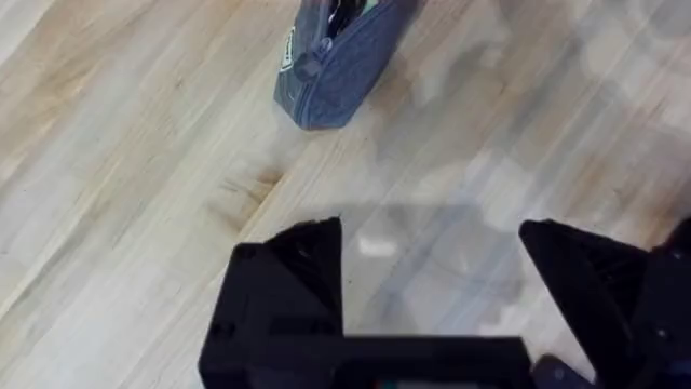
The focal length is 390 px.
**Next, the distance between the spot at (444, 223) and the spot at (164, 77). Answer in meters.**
~0.318 meters

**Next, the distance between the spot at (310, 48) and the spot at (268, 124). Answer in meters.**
~0.111 meters

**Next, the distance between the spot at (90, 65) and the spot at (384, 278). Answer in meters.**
~0.375 meters

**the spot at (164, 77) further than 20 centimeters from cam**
yes

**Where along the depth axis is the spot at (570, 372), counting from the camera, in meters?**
Roughly 0.340 meters from the viewpoint.

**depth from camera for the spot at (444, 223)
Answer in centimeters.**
Estimated at 36.9 centimeters.

